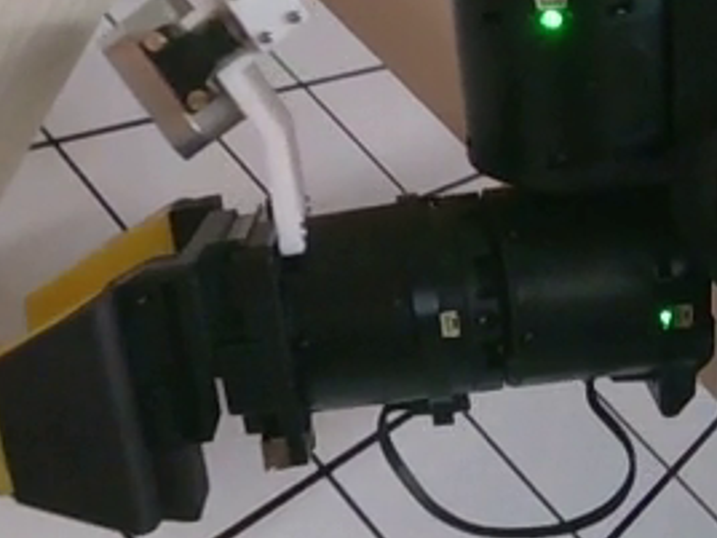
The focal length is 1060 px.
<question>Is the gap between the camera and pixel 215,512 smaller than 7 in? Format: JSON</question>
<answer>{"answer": false}</answer>
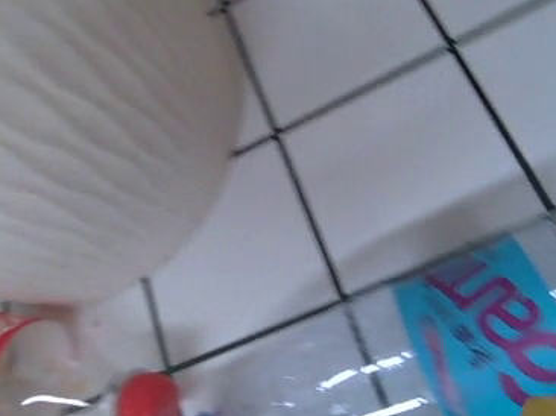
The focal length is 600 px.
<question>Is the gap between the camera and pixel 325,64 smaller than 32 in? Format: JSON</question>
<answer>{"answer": true}</answer>
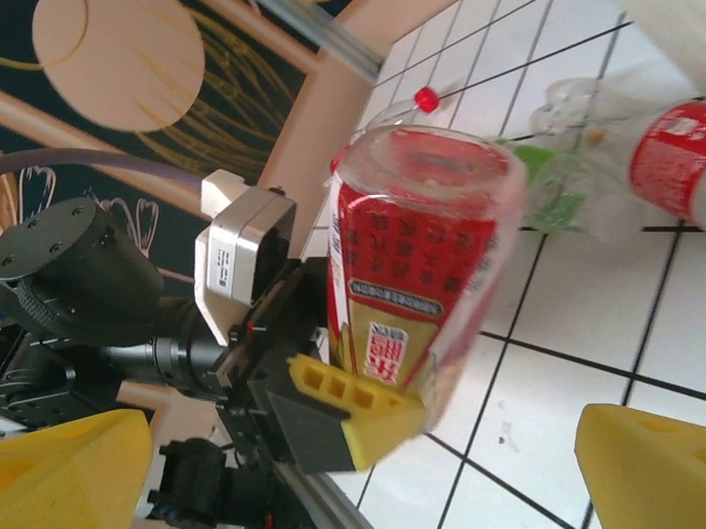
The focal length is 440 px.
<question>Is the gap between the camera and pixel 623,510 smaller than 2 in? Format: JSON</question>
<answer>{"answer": false}</answer>
